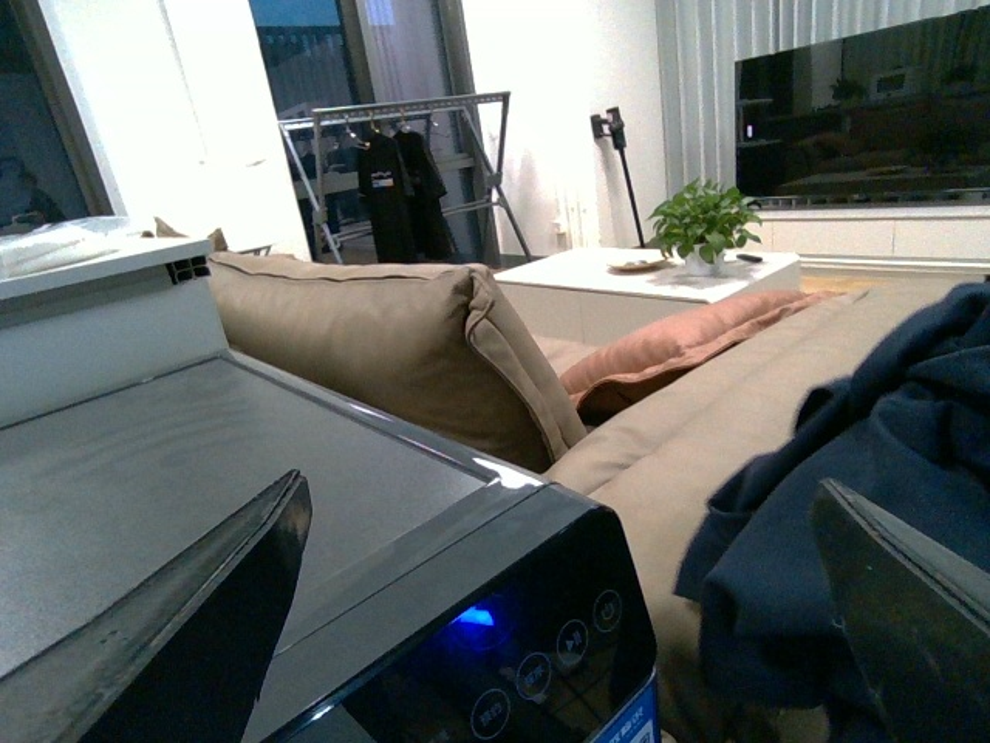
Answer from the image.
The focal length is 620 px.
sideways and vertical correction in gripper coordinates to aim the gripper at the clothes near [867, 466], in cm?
It's 13.8 centimeters right and 8.4 centimeters down in the gripper's frame.
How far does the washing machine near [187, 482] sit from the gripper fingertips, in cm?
It's 33.6 centimeters.
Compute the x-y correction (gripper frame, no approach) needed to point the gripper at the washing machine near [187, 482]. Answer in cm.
You'd move 19.5 centimeters left and 17.2 centimeters down.
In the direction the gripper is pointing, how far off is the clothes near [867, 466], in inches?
Estimated 4.5 inches.
